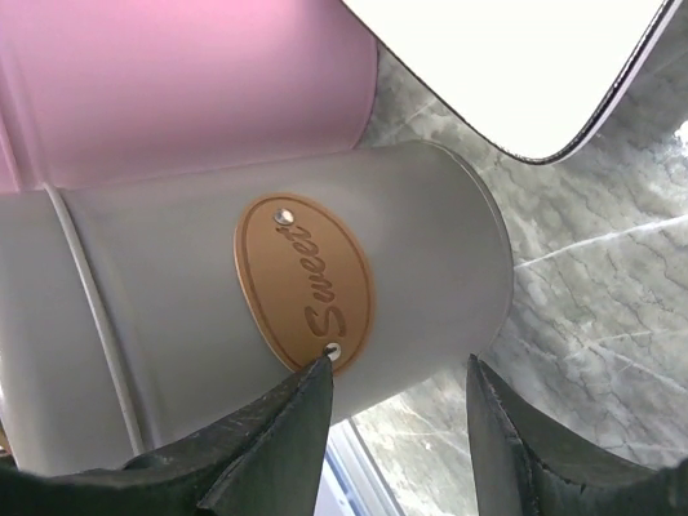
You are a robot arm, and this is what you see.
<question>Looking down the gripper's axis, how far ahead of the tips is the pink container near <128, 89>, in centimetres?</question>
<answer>9.0 cm</answer>
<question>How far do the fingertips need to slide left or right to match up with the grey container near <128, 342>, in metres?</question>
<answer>0.065 m left</answer>
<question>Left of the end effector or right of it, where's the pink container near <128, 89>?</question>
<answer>Left</answer>
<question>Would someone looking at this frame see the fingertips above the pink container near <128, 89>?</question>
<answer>No</answer>
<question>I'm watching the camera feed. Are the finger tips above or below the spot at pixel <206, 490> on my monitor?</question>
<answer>Above</answer>
